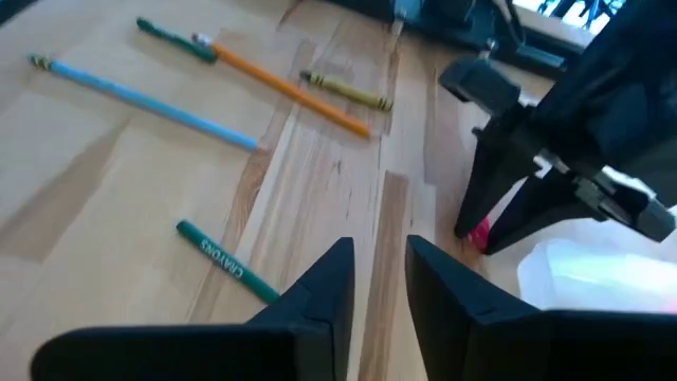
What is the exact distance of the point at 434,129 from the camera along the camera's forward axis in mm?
317

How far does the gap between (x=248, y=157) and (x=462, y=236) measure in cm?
16.7

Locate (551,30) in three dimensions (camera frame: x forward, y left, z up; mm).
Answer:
(467, -287, 221)

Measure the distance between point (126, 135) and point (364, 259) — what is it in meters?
0.18

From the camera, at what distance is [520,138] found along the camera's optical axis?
20.9cm

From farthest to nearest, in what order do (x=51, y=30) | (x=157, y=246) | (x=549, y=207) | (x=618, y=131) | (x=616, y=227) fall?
(x=616, y=227), (x=51, y=30), (x=549, y=207), (x=157, y=246), (x=618, y=131)

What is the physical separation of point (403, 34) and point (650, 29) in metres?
0.26

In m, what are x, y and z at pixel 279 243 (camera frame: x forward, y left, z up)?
(0.218, 0.040, -0.033)

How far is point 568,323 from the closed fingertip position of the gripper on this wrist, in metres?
0.07

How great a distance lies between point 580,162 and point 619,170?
0.090ft

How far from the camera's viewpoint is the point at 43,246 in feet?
0.60

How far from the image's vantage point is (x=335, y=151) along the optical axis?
0.896 feet

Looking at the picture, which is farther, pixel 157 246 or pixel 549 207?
pixel 549 207

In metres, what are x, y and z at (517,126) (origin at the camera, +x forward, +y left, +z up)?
(0.208, -0.107, 0.039)

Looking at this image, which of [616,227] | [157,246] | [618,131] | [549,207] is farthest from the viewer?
[616,227]

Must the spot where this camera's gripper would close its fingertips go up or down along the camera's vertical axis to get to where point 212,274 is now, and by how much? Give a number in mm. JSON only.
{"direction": "down", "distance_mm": 30}

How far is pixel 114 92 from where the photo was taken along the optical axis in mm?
249

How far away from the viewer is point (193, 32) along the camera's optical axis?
1.015 feet

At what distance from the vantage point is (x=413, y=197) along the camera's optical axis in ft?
0.88

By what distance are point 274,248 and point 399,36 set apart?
11.60 inches

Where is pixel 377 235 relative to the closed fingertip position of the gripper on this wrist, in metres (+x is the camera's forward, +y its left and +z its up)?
(0.130, -0.014, -0.012)

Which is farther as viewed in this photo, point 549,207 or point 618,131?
point 549,207

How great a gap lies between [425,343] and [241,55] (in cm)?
29.8

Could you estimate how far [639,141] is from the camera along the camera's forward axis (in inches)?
6.45

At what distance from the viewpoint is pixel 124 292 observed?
0.18 m

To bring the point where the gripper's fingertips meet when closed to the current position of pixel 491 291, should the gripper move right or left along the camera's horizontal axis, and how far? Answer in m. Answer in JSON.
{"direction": "right", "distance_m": 0.019}

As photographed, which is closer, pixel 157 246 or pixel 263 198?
pixel 157 246
